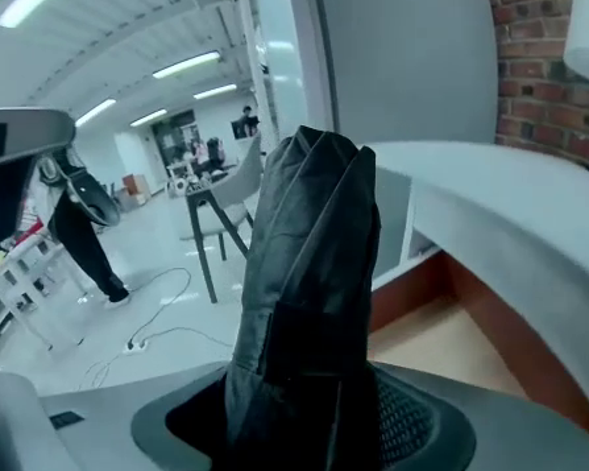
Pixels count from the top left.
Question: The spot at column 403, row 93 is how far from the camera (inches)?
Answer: 12.9 inches

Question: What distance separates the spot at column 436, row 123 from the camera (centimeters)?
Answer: 36.0 centimeters

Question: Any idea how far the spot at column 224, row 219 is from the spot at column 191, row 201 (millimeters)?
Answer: 160 millimeters

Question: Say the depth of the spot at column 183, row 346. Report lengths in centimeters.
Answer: 83.9 centimeters

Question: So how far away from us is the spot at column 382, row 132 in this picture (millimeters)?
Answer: 359 millimeters

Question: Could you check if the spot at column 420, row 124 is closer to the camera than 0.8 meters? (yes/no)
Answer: Yes

